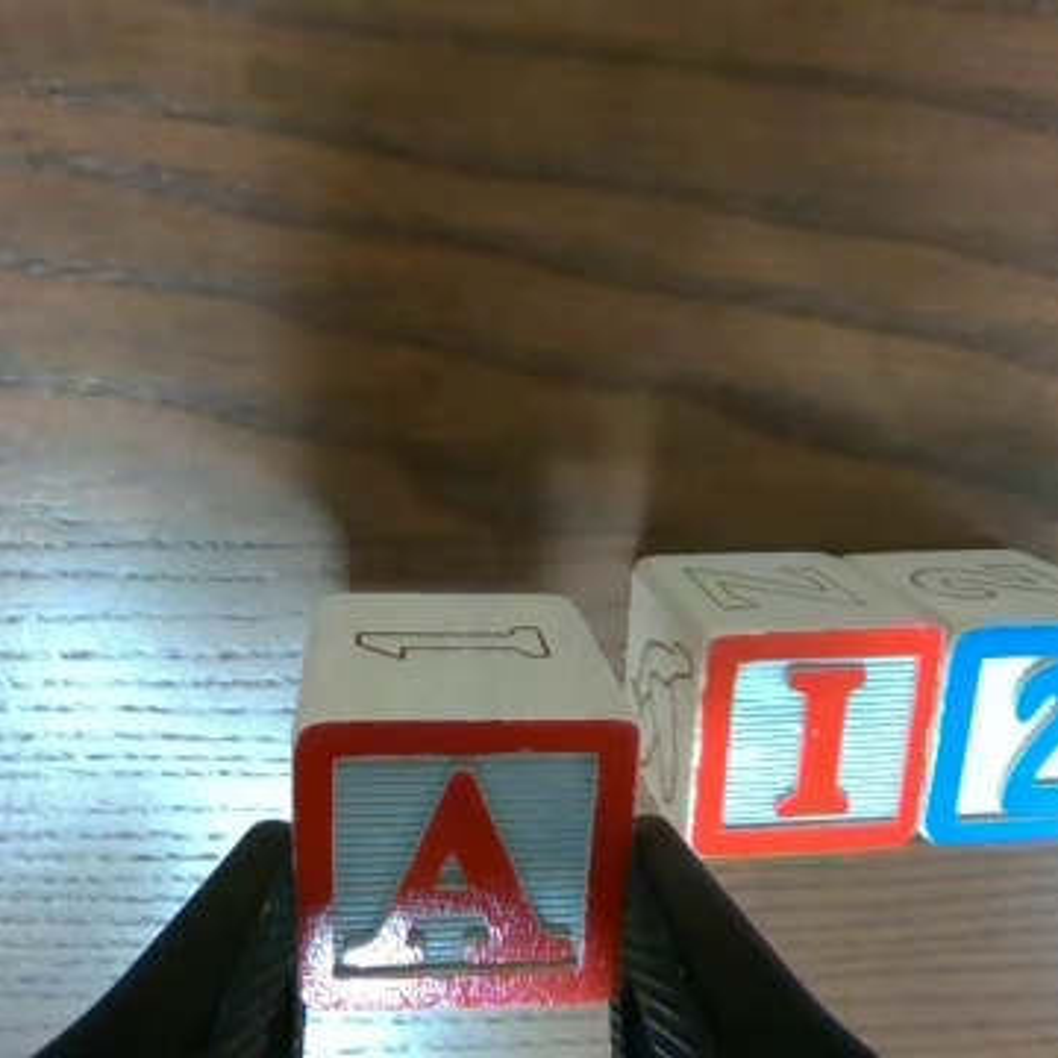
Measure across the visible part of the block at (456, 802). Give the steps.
Real size: about 2.9 cm
Edge pixels: (295, 802), (630, 802)
Apparent size = 630 - 295 = 335 px
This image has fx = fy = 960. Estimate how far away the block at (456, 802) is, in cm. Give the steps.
Depth = focal length * real size / apparent size = 960 * 2.9 / 335 = 8.3 cm
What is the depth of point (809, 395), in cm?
13.3
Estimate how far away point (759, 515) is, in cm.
13.7
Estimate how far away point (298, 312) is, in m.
0.124
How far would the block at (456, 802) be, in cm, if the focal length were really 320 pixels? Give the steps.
Depth = focal length * real size / apparent size = 320 * 2.9 / 335 = 2.8 cm
